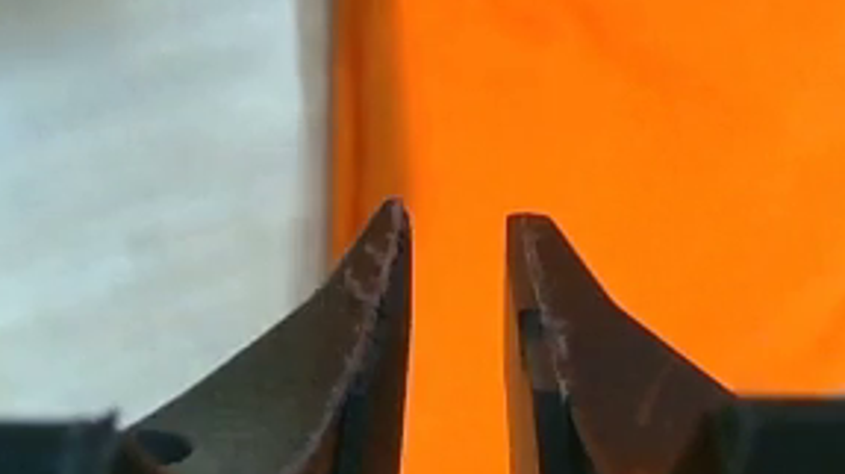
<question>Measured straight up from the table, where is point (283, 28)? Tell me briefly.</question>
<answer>It's 0 mm up.</answer>
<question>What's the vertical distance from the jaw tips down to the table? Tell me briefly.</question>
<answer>The tips are 67 mm up.</answer>
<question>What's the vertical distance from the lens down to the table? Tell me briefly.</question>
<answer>The camera is at 176 mm.</answer>
